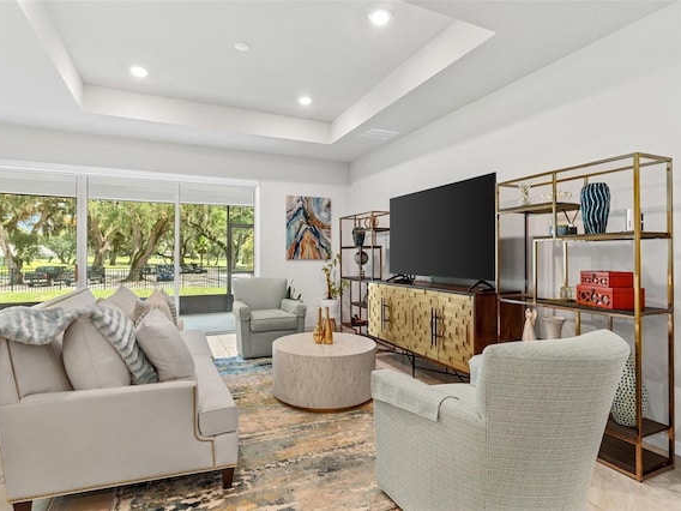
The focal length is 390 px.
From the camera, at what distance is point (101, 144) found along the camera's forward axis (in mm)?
4720

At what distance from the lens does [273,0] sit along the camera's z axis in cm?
266

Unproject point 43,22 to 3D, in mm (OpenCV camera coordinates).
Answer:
(-2108, -1656, 2707)

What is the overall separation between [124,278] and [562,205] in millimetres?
5248

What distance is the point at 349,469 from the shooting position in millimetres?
2137

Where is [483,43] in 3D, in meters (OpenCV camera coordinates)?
(1.01, -1.49, 2.76)

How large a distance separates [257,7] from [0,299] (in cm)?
477

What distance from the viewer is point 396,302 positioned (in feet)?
13.6

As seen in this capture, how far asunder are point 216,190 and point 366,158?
2.28 meters

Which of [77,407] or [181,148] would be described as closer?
[77,407]

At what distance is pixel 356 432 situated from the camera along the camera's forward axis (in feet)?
8.42

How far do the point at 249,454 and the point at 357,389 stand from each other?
95 centimetres

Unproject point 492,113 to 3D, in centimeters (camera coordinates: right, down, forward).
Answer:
(138, -130, 358)

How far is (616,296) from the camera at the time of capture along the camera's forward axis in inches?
89.8

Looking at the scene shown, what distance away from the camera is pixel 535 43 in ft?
9.07

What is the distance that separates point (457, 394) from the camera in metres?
1.97

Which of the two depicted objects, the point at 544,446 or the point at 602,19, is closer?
the point at 544,446

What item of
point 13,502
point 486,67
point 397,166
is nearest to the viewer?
point 13,502

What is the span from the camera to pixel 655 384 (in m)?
2.43

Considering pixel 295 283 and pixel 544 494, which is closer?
pixel 544 494

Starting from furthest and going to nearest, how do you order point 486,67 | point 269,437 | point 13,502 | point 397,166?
point 397,166 → point 486,67 → point 269,437 → point 13,502

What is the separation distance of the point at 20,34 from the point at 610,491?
4.48 m

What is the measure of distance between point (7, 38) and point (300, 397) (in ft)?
10.6
